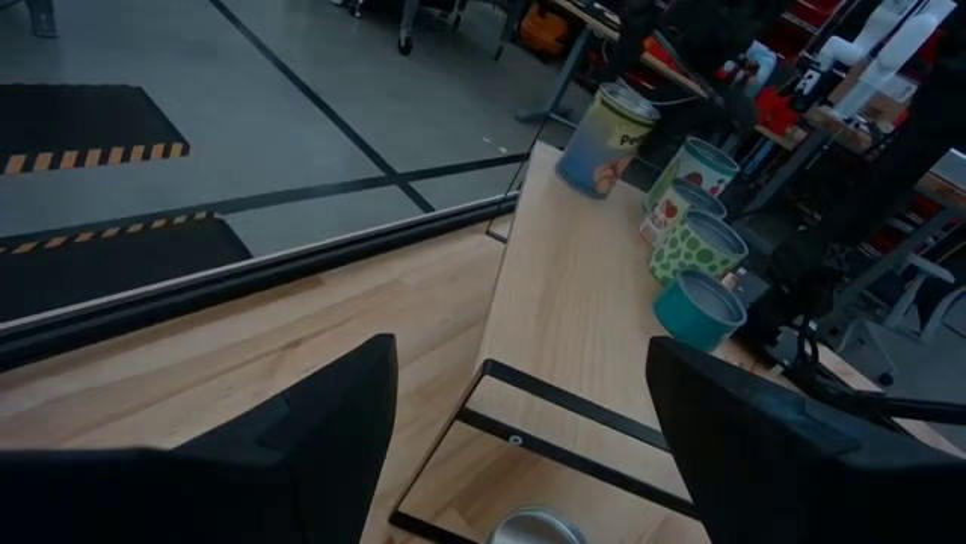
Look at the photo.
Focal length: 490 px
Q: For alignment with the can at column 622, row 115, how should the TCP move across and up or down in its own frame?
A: Right by 4.7 in / up by 1.6 in
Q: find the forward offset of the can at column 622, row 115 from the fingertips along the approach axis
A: Around 15.7 in
